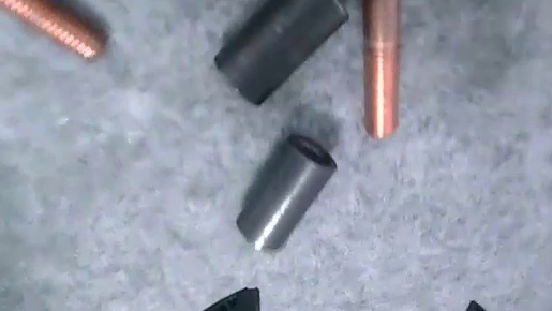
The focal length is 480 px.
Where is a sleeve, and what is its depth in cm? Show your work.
Position in the image: (287, 191)
Edge pixels: (247, 240), (316, 142)
Size in pixels = √((316 − 247)² + (240 − 142)²) = 120 px
Actual size ≈ 3.8 cm
Distance = focal length × actual size / size in pixels = 480 × 3.8 / 120 = 15.2 cm
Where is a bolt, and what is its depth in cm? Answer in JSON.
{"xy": [381, 49], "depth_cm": 13.2}
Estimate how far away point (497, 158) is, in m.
0.16
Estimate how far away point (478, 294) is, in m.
0.20
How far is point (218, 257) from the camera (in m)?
0.17
